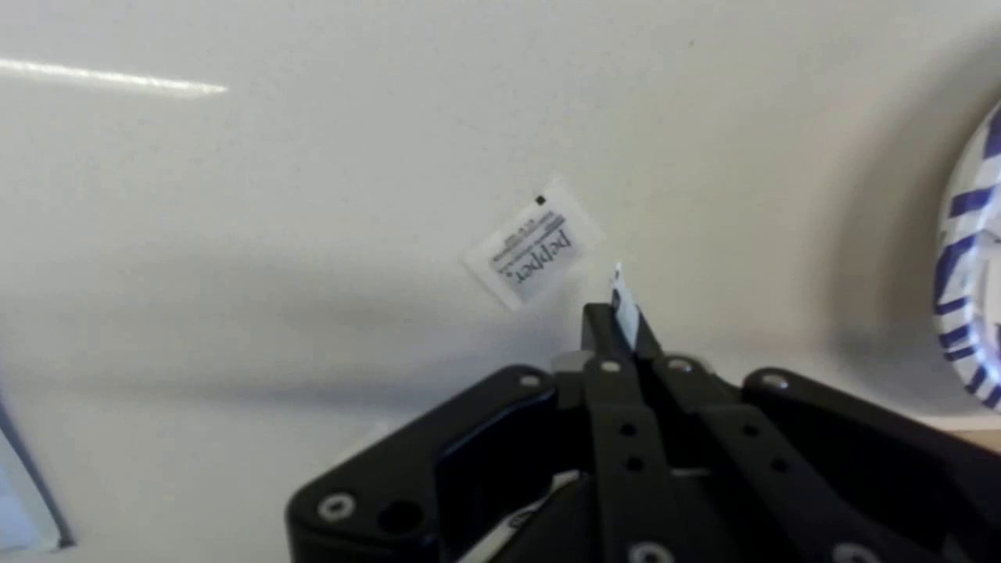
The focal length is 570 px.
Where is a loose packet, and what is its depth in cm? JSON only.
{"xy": [535, 250], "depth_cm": 18.4}
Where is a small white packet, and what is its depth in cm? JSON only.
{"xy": [626, 308], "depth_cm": 16.0}
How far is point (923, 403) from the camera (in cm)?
23.1
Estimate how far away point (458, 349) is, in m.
0.195
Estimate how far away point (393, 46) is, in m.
0.156
